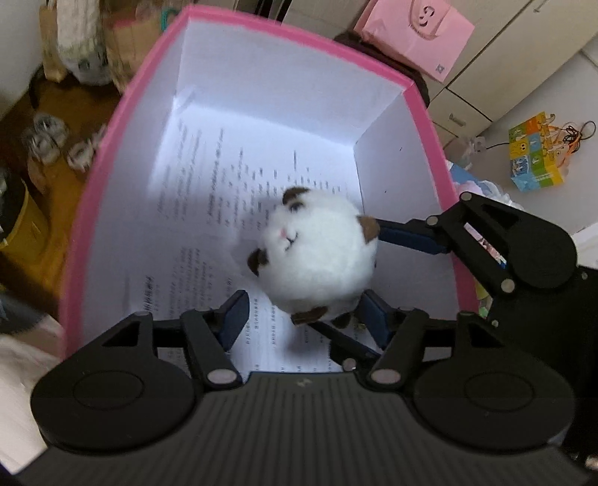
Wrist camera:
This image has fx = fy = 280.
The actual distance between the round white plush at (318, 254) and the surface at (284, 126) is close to 17.7 centimetres.
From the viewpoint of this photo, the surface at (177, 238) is 19.0 centimetres away.
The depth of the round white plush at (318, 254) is 13.7 centimetres.
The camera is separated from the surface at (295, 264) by 13.6 centimetres.
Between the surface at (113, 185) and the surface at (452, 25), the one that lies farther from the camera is the surface at (452, 25).
